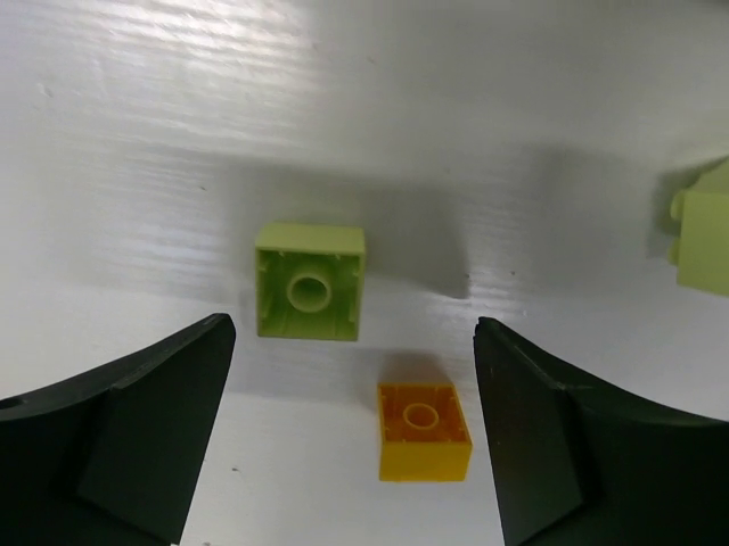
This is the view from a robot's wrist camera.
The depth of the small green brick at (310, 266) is 5.3 inches.
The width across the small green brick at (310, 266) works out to 1.2 inches.
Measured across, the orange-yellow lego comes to 1.2 inches.
